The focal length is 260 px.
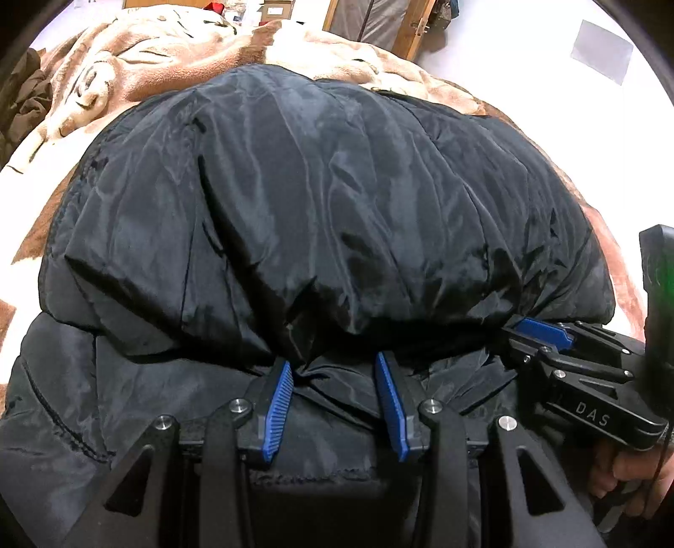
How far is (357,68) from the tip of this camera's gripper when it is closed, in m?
0.552

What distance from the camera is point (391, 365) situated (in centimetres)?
9.9

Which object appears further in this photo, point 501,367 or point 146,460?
point 501,367

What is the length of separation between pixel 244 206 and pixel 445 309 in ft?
0.295

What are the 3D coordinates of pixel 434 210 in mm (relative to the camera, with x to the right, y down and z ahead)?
(43, -33, 100)

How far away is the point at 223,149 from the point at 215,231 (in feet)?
0.124

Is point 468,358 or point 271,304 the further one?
point 468,358

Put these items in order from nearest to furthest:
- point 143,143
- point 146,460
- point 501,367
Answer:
point 146,460 < point 143,143 < point 501,367

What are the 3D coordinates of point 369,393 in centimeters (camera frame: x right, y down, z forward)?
(1.5, 4.3, 10.0)

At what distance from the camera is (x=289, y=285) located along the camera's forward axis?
0.089 meters

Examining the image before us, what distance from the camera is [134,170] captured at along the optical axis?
8.4cm

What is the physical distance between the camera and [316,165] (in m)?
0.100

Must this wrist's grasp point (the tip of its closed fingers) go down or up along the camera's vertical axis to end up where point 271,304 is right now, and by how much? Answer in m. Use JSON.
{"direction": "up", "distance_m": 0.029}

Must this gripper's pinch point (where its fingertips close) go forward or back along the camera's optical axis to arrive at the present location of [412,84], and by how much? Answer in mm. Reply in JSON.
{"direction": "forward", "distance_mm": 332}

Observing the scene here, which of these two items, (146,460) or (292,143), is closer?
(146,460)

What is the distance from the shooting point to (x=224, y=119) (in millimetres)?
98

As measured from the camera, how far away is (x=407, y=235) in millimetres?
98

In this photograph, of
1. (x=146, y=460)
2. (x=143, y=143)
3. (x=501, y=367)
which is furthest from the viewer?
(x=501, y=367)

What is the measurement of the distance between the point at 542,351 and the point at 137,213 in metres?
0.207

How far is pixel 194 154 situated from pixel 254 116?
0.035 m

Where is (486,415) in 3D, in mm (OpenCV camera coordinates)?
(76, 62, 101)

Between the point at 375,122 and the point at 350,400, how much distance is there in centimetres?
13.5

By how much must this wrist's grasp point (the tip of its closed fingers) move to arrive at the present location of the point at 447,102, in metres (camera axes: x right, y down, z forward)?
(0.306, -0.536, 0.379)

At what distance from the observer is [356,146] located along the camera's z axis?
0.109 metres

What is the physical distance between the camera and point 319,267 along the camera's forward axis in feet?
0.297

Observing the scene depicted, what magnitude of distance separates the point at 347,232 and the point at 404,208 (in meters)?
0.028

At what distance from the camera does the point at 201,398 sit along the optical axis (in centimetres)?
9.0
